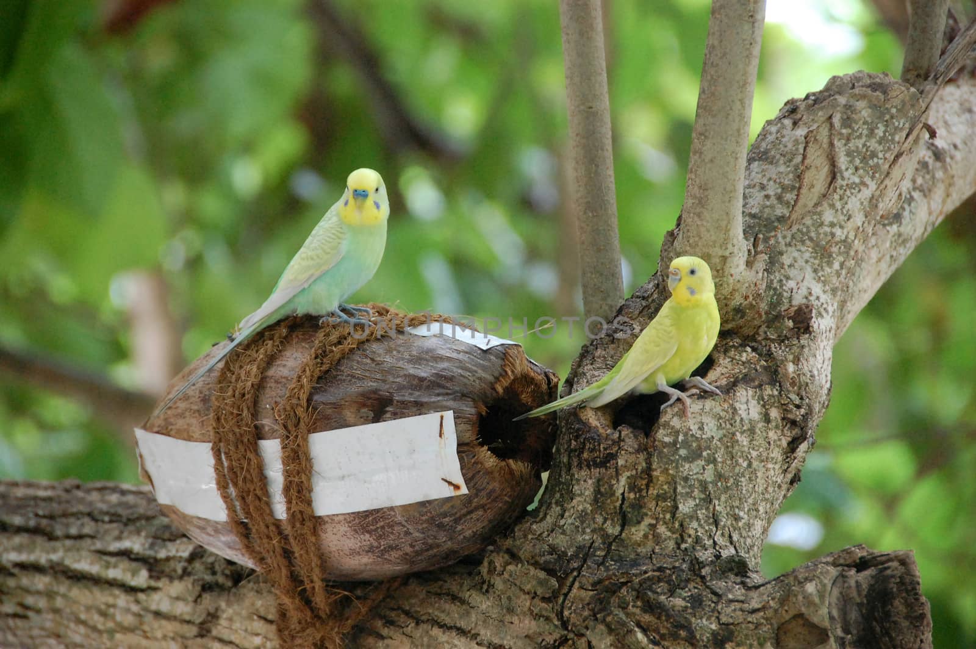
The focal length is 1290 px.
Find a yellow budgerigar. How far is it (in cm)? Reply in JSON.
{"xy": [663, 344], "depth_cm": 68.6}
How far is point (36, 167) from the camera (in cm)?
108.8
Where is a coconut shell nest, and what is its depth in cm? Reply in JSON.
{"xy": [383, 399], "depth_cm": 70.6}
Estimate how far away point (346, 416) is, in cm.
70.4
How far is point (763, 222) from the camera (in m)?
0.771
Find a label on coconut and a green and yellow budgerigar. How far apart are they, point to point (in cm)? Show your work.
Label on coconut: pixel (335, 468), depth ~ 70.0 cm
Green and yellow budgerigar: pixel (324, 265), depth ~ 73.4 cm
Difference across the image ~ 11.3 cm
Depth difference = 73.4 - 70.0 = 3.4 cm
Distance = sqrt(difference across the image**2 + depth difference**2) = sqrt(11.3**2 + 3.4**2) = 11.8 cm
